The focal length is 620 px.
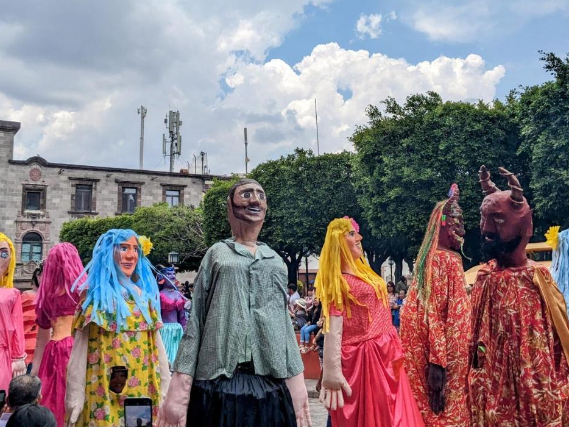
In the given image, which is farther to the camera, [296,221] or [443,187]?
[296,221]

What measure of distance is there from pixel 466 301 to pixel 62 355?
3.27 metres

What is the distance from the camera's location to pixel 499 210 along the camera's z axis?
3945 mm

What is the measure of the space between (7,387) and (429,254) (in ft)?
13.6

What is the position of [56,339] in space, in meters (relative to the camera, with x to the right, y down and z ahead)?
(-1.92, 1.06, 5.32)

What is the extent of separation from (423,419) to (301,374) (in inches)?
55.6

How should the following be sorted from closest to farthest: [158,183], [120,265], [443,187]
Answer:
[120,265] → [443,187] → [158,183]

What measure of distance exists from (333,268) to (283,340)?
153 centimetres

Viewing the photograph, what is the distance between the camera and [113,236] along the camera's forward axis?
187 inches

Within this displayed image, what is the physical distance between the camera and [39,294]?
17.5ft

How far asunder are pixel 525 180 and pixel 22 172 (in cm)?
3075

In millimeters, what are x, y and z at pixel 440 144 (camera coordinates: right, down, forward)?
(5479, -2433, 21494)

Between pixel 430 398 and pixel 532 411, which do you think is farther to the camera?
pixel 430 398

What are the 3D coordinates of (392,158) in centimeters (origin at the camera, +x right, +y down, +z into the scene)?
(402, -204, 2290)

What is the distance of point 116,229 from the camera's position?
183 inches

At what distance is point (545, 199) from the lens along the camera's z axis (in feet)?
61.8

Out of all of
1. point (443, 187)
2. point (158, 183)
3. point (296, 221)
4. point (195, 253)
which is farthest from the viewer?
point (158, 183)

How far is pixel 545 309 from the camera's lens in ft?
12.3

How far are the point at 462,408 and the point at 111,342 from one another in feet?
8.23

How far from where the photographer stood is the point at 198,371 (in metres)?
3.41

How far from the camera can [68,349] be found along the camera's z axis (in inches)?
205

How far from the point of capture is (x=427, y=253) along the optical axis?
15.8 ft

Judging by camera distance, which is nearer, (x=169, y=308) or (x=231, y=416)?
(x=231, y=416)
